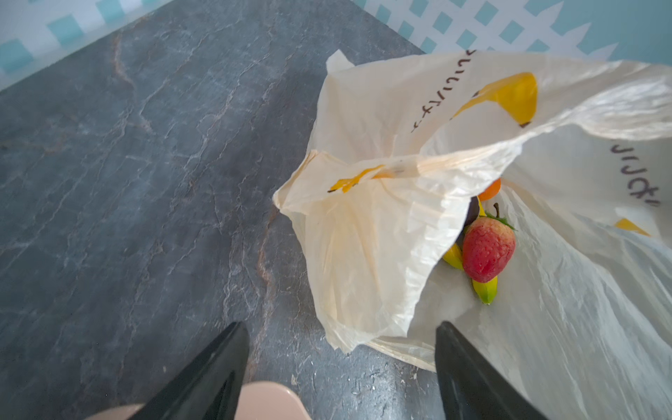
| point (459, 397) camera range | 8 cm |
| farther from viewpoint point (315, 39) vs the strawberry seen at (487, 250) | Point (315, 39) |
| lens-to-point (183, 22) distance | 33 cm |
| point (570, 32) vs point (197, 242) farther | Point (570, 32) |
| point (600, 20) range from camera | 40 cm |
| est. distance point (209, 387) to point (315, 39) | 46 cm |
